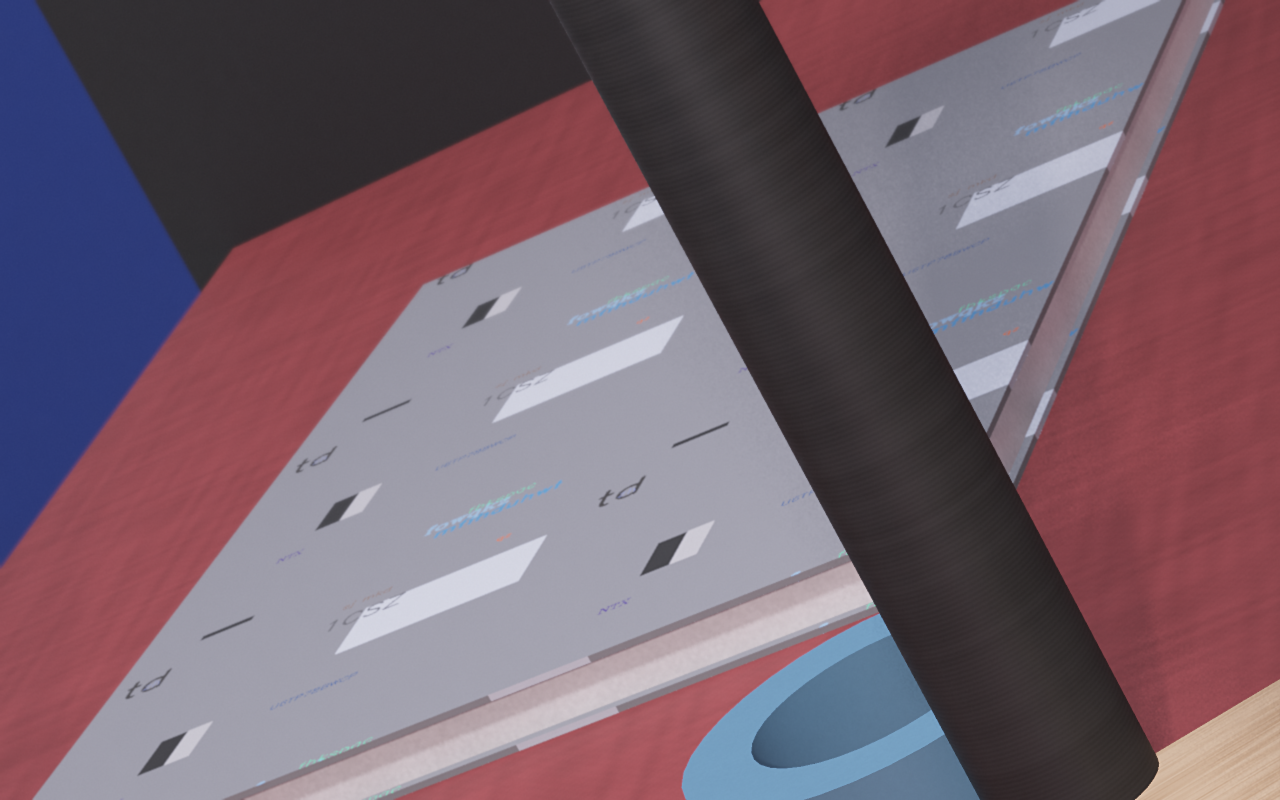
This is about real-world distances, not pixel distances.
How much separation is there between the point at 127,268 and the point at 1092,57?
3.478 ft

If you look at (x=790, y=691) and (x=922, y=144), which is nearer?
(x=790, y=691)

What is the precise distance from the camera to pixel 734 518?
68.7 centimetres

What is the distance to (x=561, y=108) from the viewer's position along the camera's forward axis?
105.1 centimetres

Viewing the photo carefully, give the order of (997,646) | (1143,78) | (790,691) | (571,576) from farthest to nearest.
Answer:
(1143,78), (571,576), (790,691), (997,646)

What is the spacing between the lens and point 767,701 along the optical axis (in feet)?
1.90

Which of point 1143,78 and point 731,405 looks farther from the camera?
point 1143,78

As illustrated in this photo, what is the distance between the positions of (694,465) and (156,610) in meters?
0.15

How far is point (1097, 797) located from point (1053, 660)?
1.6 cm

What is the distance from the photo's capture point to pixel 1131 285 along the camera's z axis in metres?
0.73

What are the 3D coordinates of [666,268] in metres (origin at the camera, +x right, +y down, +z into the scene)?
(0.005, -0.022, 0.837)

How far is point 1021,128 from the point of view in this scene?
0.80m

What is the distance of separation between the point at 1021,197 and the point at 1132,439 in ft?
0.36

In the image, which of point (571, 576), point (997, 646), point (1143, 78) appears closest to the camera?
point (997, 646)

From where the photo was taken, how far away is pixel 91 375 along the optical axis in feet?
6.12

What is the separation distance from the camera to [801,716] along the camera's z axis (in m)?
0.58

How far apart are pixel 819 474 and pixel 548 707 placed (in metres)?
0.16

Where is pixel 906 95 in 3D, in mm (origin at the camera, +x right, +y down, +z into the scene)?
(47, -54, 864)

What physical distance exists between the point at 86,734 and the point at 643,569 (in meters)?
0.11

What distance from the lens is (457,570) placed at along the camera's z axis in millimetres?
732

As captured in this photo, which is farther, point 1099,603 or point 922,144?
point 922,144

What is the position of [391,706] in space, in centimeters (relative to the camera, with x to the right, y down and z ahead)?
(-3.5, 4.3, 68.6)

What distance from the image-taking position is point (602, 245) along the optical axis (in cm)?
87.6
